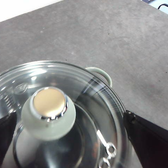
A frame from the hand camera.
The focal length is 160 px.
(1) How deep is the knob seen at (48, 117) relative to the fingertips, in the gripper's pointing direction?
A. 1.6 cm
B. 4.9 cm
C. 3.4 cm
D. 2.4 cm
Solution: B
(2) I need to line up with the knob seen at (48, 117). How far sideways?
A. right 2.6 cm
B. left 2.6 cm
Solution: B
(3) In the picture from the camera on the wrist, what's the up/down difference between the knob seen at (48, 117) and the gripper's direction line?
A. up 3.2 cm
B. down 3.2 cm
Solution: B
